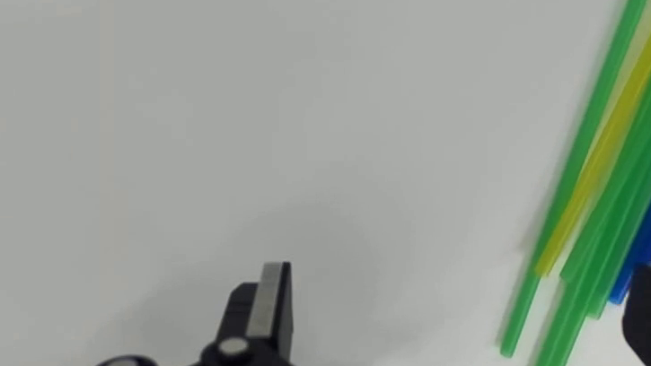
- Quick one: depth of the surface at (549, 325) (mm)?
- It's roughly 346 millimeters from the lens.
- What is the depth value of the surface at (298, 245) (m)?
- The camera is 0.34 meters from the surface at (298, 245).
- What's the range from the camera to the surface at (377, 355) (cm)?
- 36 centimeters.
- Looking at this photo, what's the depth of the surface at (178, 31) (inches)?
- Estimated at 12 inches.
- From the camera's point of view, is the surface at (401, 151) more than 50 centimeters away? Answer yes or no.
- No
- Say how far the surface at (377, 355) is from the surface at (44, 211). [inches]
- Roughly 8 inches.
